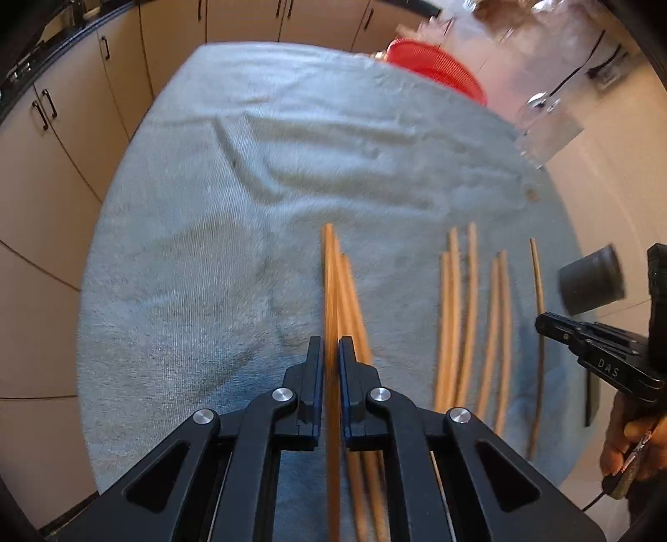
- Tell me how far into the scene the spot at (466, 120) sits, measured from the camera.
[A] 2255mm
[B] 316mm
[C] 1171mm
[D] 608mm
- [B]
- Tell me how far into the scene the spot at (128, 292) sits, measured from the camera.
[A] 266mm
[B] 184mm
[C] 384mm
[D] 128mm
- [D]
- Tell me how far into the scene the spot at (429, 272) sits, measured from the camera.
[A] 116mm
[B] 43mm
[C] 70mm
[D] 192mm
- [D]
- Tell me how far into the scene the spot at (342, 195) sits, measured from the camera.
[A] 88mm
[B] 40mm
[C] 193mm
- [C]
- Tell me how far into the scene the spot at (157, 106) sits, measured from the camera.
[A] 112mm
[B] 282mm
[C] 449mm
[D] 177mm
- [D]
- Tell me how far into the scene the spot at (379, 92) sits, measured from the camera.
[A] 97mm
[B] 59mm
[C] 268mm
[D] 162mm
- [C]
- Between the spot at (157, 106) and the spot at (497, 94), what's the distance?
[A] 2258mm
[B] 933mm
[C] 3512mm
[D] 1451mm
- [B]
- How far does the spot at (497, 94) lie from the point of view of this shot?
[A] 1177mm
[B] 550mm
- [B]
